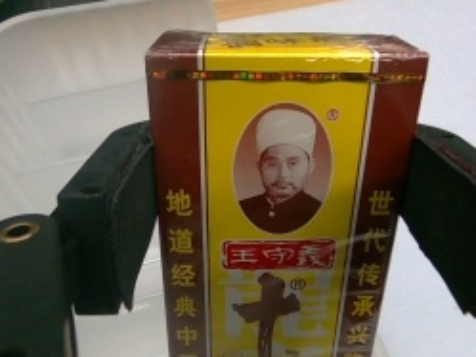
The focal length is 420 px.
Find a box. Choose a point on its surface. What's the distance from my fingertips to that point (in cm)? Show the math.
Where the fingertips would meet: pixel (274, 155), depth ~ 11.4 cm
Box: pixel (285, 109), depth ~ 8.4 cm
Forward = object depth - fingertip depth = 8.4 - 11.4 = -3.0 cm
Right of the fingertips ~ 0.0 cm
Down from the fingertips ~ -1.1 cm
Total distance = sqrt(forward**2 + right**2 + down**2) = sqrt((-3.0)**2 + 0.0**2 + (-1.1)**2) = 3.2 cm
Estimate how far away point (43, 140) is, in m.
0.24
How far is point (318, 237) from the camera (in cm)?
9.4
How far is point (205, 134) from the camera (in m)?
0.09
